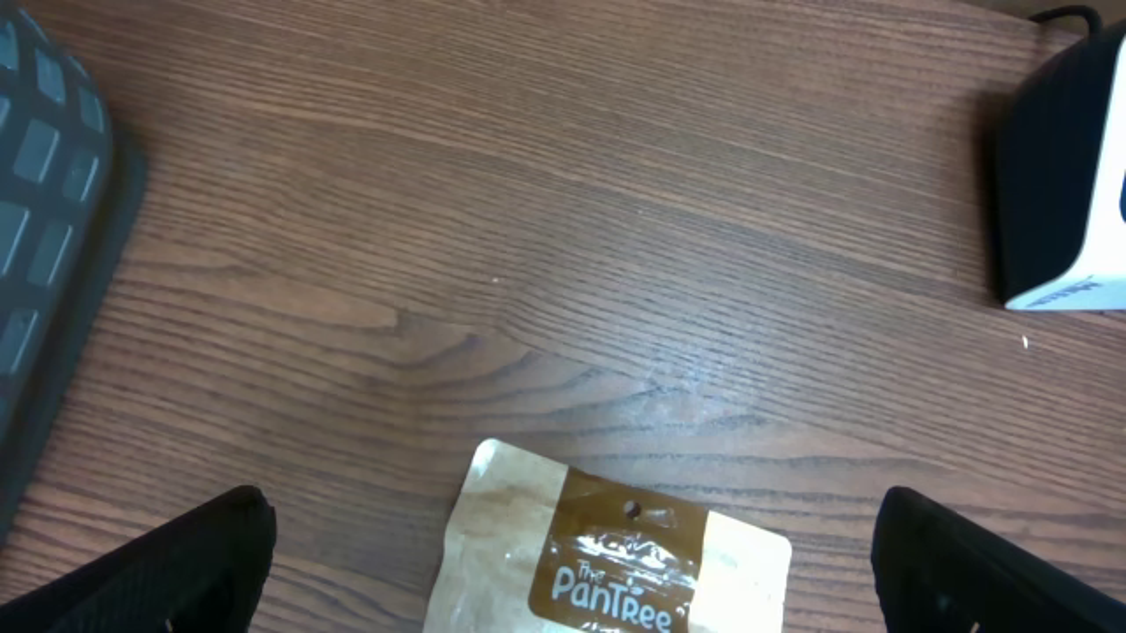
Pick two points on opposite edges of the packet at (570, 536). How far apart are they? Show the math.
Physical size: about 15.5 cm
Endpoints: (446, 536), (778, 536)
Apparent size = 778 - 446 = 332 px
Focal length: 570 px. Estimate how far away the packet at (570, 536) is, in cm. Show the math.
Distance = focal length * physical size / apparent size = 570 * 15.5 / 332 = 26.6 cm
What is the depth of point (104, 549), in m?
0.258
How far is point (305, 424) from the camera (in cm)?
27.0
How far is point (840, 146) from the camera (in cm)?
30.2
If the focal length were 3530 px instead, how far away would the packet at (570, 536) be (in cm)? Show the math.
Distance = focal length * physical size / apparent size = 3530 * 15.5 / 332 = 164.8 cm
